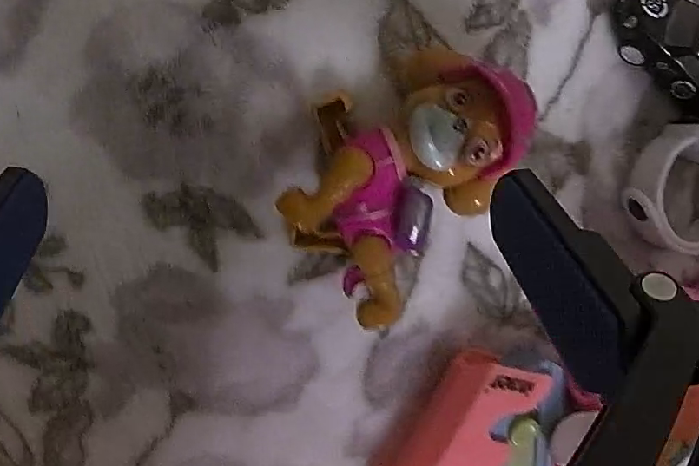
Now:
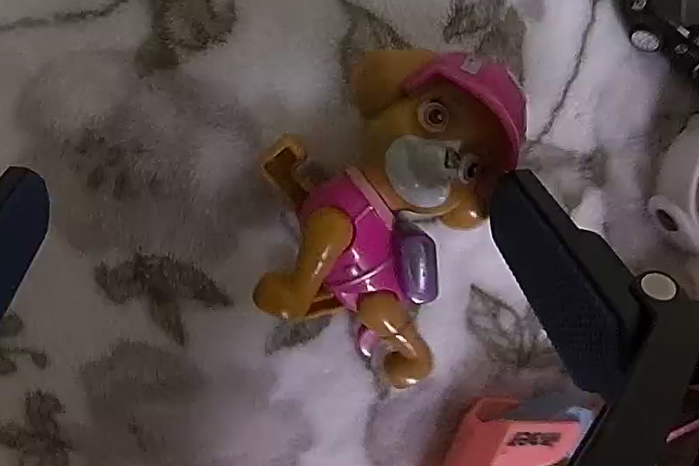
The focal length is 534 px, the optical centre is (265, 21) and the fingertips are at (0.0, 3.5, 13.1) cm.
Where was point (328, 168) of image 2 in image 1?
[361, 124]
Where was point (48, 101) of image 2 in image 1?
[117, 42]
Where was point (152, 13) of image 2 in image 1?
out of view
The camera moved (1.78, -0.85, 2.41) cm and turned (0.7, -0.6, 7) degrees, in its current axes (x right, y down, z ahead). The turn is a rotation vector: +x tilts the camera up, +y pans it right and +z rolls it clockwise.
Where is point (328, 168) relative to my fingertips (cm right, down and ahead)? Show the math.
Match in image 1: (361, 124)
Lens distortion: small
Corrected for the turn = (361, 124) rotated by (-0.7, 0.6, -7) degrees = (379, 118)
Parallax in x = 379 - 328 = 51 px
Pixels from centre = 379 - 265 = 114 px
Depth = (focal length * move right - pixels from centre * move ahead) / parallax = (534 * 1.78 - 114 * 2.41) / 51 = (950.52 - 274.74) / 51 = 675.78 / 51 = 13.3 cm
Right of the camera = (x - centre x) * depth / focal length = (328 - 265) * 13.3 / 534 = 1.6 cm
Down from the camera = (y - centre y) * depth / focal length = (168 - 21) * 13.3 / 534 = 3.7 cm
Offset = (right, down, depth) - fingertips = (1.6, 3.7, 13.3) - (0.0, 3.5, 13.1) = (1.6, 0.2, 0.2) cm
Would the fingertips close on that exact spot? yes
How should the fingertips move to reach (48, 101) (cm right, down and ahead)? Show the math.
Match in image 1: (117, 42)
Lens distortion: too large to triangulate
Estimated depth: about 14.3 cm
Right of the camera: about -6.2 cm
Down from the camera: about 2.3 cm
Offset = (right, down, depth) - fingertips = (-6.2, 2.3, 14.3) - (0.0, 3.5, 13.1) = (-6.2, -1.2, 1.2) cm
Would the fingertips close on that exact spot? no
